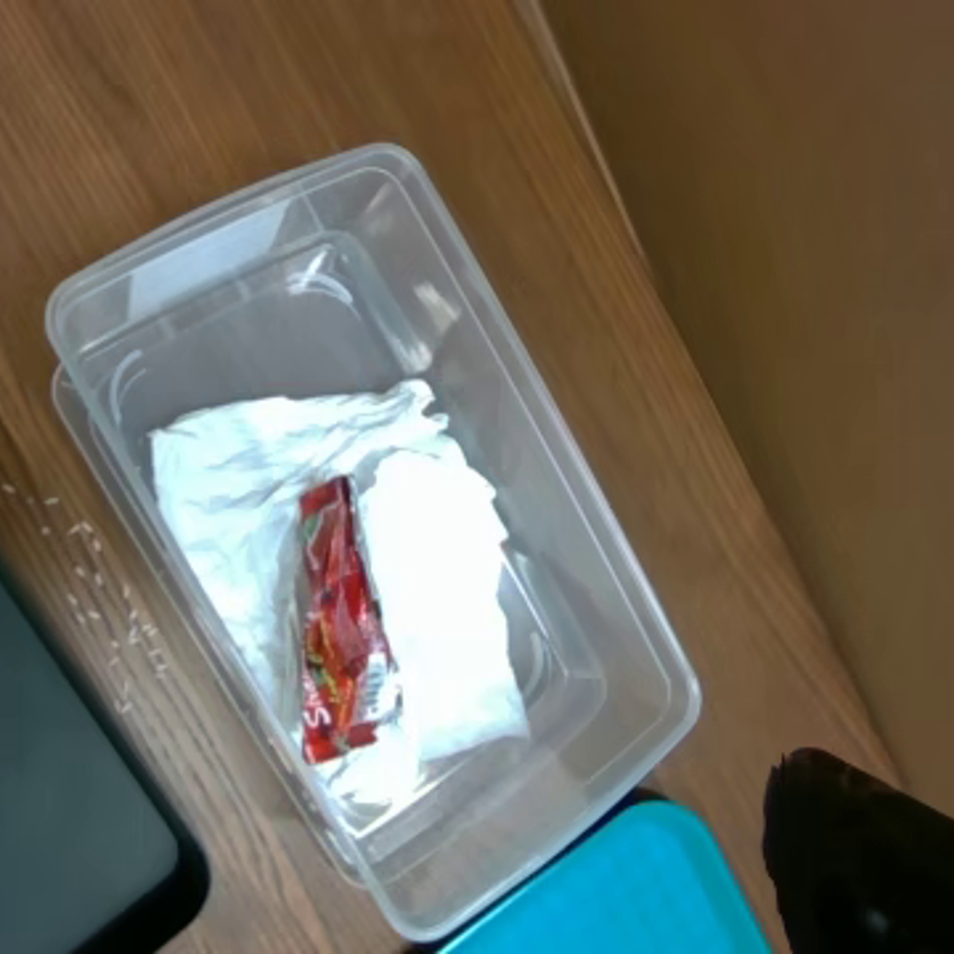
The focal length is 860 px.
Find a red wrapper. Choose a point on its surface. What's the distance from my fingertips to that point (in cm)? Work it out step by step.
Where the fingertips would meet: at (354, 784), depth: about 9.5 cm
Red wrapper: at (348, 674), depth: about 41.1 cm
Forward = object depth - fingertip depth = 41.1 - 9.5 = 31.6 cm
Right of the fingertips: about -0.6 cm
Down from the fingertips: about 5.9 cm
Total distance = sqrt(forward^2 + right^2 + down^2) = sqrt(31.6^2 + (-0.6)^2 + 5.9^2) = 32.2 cm
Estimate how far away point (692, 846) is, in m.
0.52
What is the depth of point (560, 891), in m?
0.49
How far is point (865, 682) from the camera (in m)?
0.58
